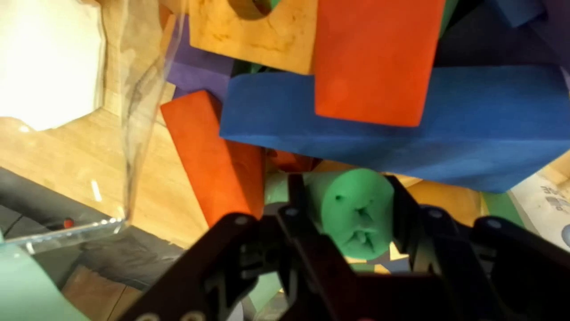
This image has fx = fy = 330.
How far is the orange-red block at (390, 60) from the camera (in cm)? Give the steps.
Actual size ~ 3.6 cm
Opposite edges: (314, 54), (432, 64)
Size in pixels = sqrt((432 - 314)**2 + (64 - 54)**2) = 118 px
Depth = focal length * actual size / size in pixels = 330 * 3.6 / 118 = 10.1 cm
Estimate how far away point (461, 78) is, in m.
0.140
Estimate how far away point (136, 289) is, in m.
2.198
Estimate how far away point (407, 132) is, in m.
0.138
